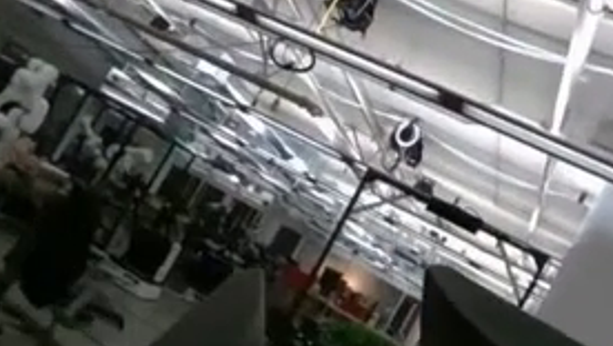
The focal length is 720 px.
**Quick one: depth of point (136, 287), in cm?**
approx. 483.2 cm

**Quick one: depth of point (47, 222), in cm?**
approx. 395.8 cm

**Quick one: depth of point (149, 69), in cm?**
approx. 533.0 cm

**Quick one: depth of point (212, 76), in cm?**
approx. 534.0 cm

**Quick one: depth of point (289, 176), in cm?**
approx. 525.9 cm

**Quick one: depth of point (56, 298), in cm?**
approx. 388.3 cm

